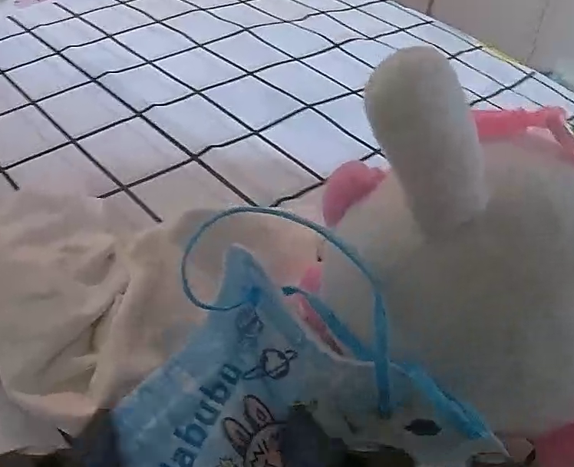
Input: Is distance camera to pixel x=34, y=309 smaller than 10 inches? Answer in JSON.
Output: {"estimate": true}
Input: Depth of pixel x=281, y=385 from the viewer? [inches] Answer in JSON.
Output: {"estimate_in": 5.8}
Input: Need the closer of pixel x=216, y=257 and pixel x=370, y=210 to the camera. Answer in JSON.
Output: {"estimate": "pixel x=370, y=210"}
